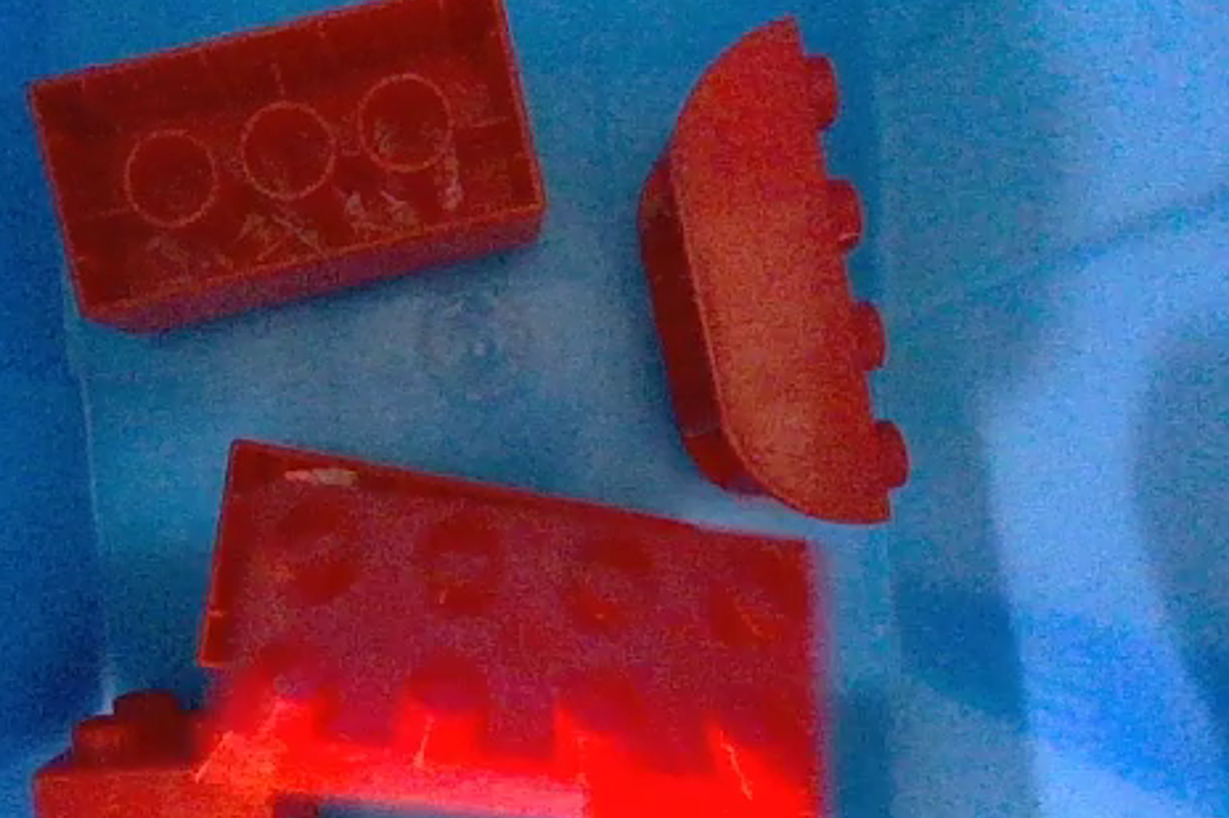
**Question:** If the arm carries something sideways from the wide red studded brick at (x=517, y=657) to the upturned red brick at (x=284, y=149), which direction does it move across the picture, right or left? Return JSON.
**Answer:** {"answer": "left"}

**Question:** Plotting raw top-origin pixel (x, y) centers on a standard y-up chart, which point sits nearer the chart's top, the wide red studded brick at (x=517, y=657) or the upturned red brick at (x=284, y=149)? Return JSON.
**Answer:** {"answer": "the wide red studded brick"}

**Question:** If the robot shifts sideways to the camera's left, does it go away from or toward the upturned red brick at (x=284, y=149)? Return JSON.
**Answer:** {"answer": "toward"}

